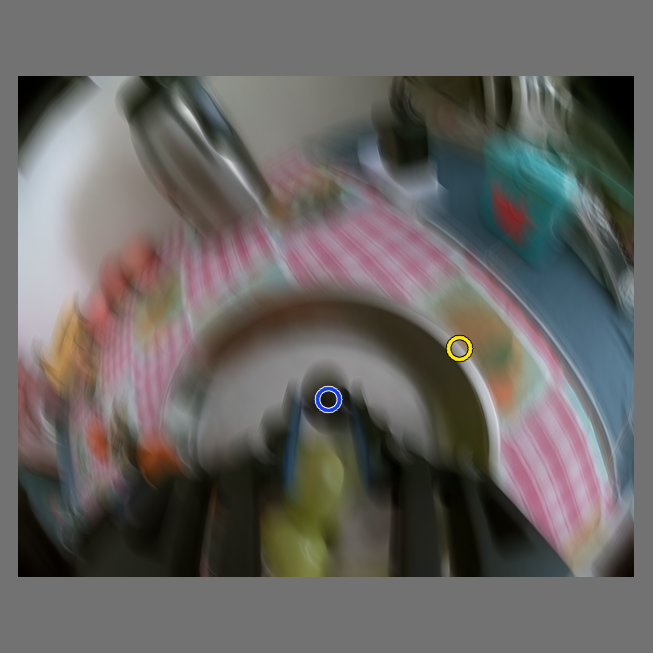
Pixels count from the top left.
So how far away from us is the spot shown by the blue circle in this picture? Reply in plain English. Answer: 11.5 cm.
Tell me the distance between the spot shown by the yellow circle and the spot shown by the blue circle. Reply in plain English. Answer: Estimated: 7.2 cm.
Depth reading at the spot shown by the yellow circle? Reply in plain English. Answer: About 10.8 cm.
